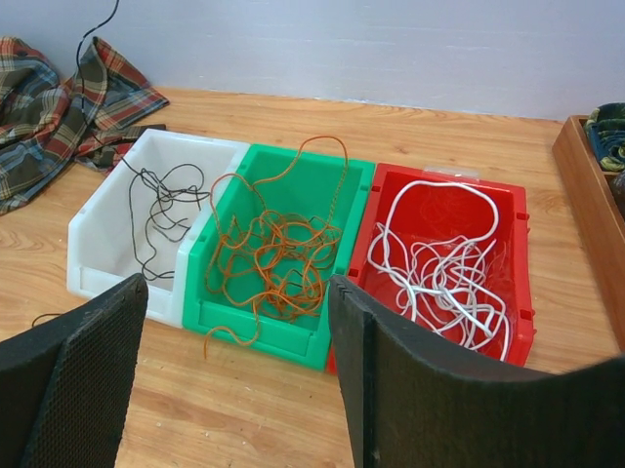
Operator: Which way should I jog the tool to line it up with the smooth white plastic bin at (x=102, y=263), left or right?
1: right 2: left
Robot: 2
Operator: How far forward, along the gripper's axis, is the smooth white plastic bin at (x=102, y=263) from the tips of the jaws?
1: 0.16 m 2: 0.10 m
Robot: 1
